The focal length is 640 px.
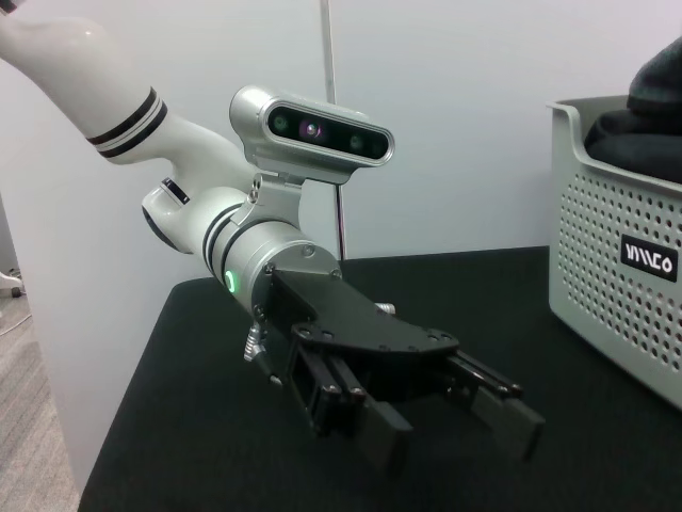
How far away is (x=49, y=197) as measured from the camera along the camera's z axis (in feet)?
2.400

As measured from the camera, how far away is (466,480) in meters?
0.389

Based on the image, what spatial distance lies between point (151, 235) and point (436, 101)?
360mm

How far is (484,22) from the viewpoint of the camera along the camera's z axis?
2.300 ft

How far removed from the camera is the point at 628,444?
42.2 cm

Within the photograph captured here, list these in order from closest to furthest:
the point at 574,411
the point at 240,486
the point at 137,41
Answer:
the point at 240,486
the point at 574,411
the point at 137,41

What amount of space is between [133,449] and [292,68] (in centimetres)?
43.4

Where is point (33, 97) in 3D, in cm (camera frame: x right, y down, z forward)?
(-33.8, -17.3, 70.0)

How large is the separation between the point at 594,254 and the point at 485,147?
27.4 cm

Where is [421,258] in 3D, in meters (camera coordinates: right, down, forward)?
(0.089, 0.000, 0.777)

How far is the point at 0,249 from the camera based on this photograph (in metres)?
2.119

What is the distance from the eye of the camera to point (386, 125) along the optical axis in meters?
0.731

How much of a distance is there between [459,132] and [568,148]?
227 millimetres

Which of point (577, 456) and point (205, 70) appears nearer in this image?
point (577, 456)

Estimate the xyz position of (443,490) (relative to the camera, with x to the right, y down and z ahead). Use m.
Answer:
(0.056, 0.136, 0.382)

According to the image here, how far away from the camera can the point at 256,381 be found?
0.508 meters

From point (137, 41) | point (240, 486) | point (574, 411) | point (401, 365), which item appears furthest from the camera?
point (137, 41)

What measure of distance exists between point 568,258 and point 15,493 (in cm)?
116.9

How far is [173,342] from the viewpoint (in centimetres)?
57.8

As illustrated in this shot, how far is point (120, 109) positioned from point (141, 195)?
1.162 feet

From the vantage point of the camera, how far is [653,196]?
0.434 metres

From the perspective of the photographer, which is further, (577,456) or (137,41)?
(137,41)
